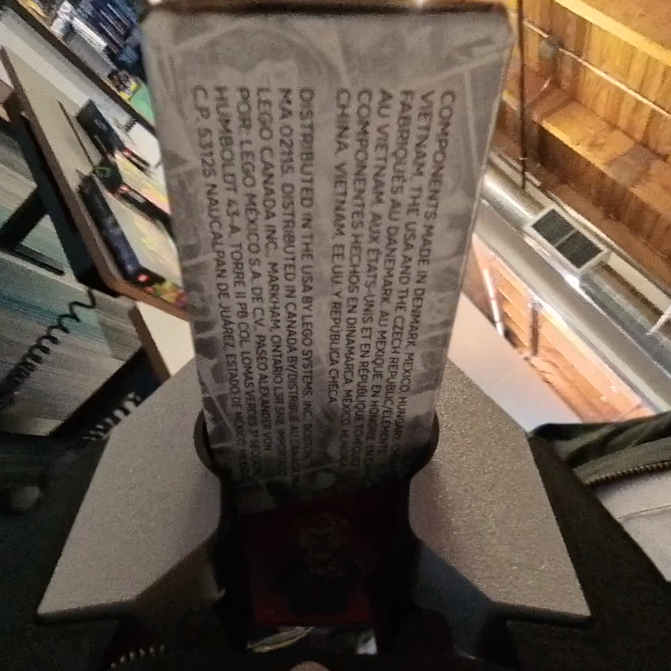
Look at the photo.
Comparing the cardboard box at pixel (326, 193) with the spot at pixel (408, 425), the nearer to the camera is the cardboard box at pixel (326, 193).
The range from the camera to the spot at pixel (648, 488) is 322 mm.
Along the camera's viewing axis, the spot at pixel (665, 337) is 3614 mm out.
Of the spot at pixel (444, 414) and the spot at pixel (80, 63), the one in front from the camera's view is the spot at pixel (444, 414).
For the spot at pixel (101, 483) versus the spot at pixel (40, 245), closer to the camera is the spot at pixel (101, 483).
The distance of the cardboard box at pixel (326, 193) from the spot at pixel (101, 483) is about 64 mm.
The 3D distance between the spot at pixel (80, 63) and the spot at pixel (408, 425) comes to 3507 mm.
